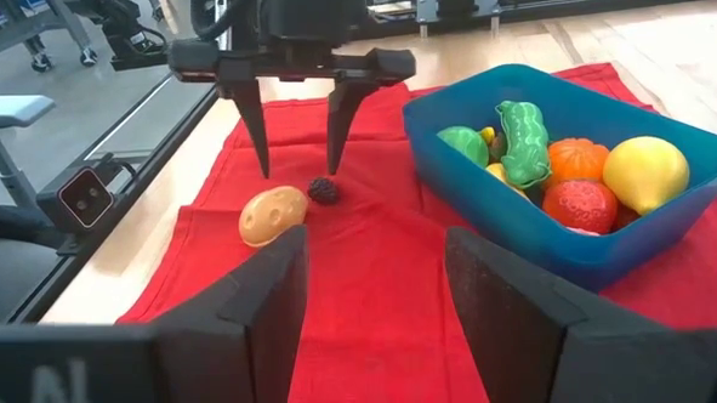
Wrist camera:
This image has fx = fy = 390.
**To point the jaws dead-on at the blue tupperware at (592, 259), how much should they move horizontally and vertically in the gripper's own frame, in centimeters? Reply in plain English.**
The alignment correction needed for the blue tupperware at (592, 259) in the tool frame is 11.7 centimeters right and 5.1 centimeters down.

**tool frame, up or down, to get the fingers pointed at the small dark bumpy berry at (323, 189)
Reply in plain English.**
In the gripper's frame, the vertical direction toward the small dark bumpy berry at (323, 189) is down.

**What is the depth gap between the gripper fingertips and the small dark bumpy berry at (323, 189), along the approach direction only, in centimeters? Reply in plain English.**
Measured along the approach axis, the fingertips are short of the small dark bumpy berry at (323, 189) by 23.1 centimeters.

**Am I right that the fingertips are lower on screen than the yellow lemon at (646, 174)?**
Yes.

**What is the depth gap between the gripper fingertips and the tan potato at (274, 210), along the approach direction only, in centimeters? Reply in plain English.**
Measured along the approach axis, the fingertips are short of the tan potato at (274, 210) by 19.2 centimeters.

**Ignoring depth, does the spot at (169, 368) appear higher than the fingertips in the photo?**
No.

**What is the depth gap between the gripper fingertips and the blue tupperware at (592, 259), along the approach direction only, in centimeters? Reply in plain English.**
Measured along the approach axis, the fingertips are short of the blue tupperware at (592, 259) by 7.7 centimeters.

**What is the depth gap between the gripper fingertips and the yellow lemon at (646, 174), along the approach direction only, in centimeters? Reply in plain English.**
Measured along the approach axis, the fingertips are short of the yellow lemon at (646, 174) by 11.9 centimeters.

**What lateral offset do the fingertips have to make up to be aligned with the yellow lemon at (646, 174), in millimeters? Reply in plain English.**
Relative to the jaws, the side-to-side position of the yellow lemon at (646, 174) is 166 millimeters right.

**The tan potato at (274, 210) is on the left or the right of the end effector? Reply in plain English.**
To bring the tool in line with the tan potato at (274, 210), nudge it left.

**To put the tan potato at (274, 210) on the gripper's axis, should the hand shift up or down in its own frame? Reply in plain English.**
In the tool frame, pointing straight at the tan potato at (274, 210) requires the gripper to move down.

